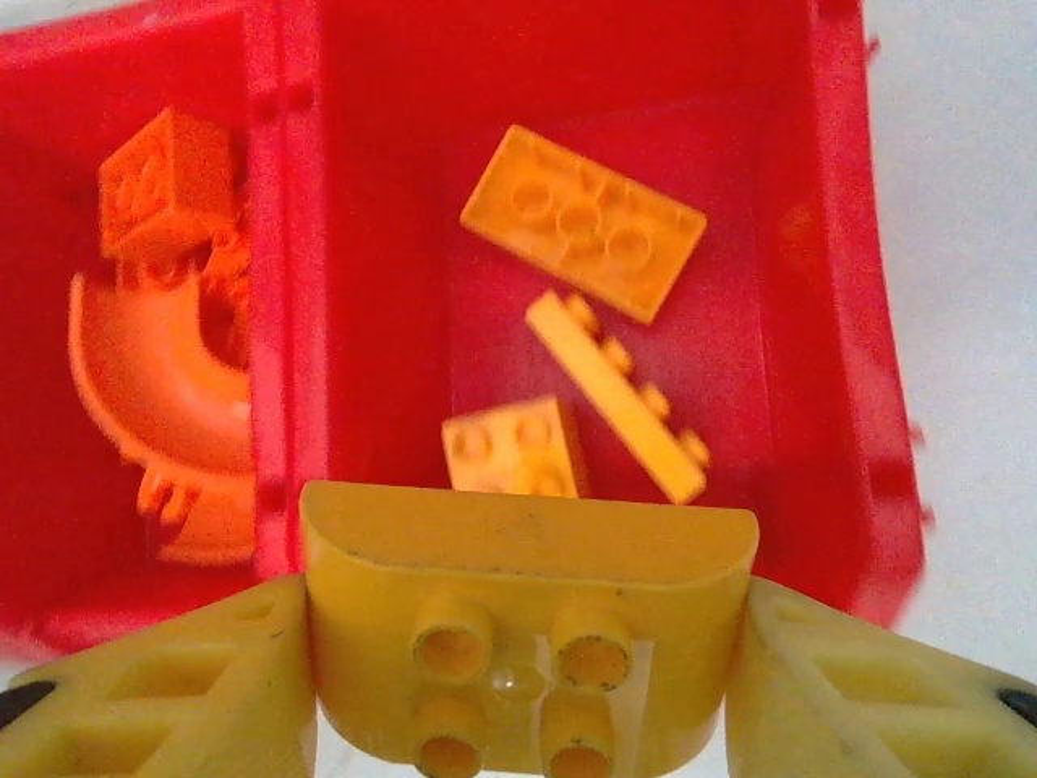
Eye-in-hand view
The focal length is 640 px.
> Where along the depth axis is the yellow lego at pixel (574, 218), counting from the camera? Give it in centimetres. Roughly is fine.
About 18 centimetres
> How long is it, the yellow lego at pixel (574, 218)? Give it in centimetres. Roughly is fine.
About 6 centimetres
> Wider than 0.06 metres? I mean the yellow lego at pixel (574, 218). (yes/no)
No
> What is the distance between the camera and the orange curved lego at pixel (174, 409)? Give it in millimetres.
About 173 millimetres
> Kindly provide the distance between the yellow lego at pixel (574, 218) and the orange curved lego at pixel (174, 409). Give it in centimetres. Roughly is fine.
About 12 centimetres
